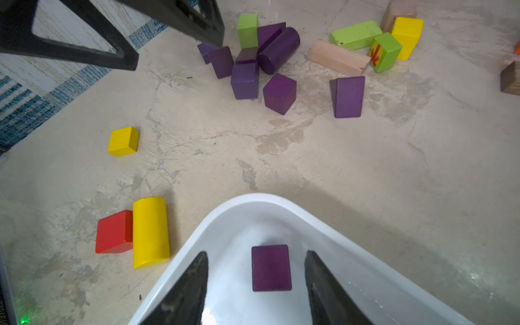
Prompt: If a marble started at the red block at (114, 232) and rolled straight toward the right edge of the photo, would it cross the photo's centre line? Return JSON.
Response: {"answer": "yes"}

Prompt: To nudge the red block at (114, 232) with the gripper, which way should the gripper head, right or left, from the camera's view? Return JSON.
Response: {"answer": "left"}

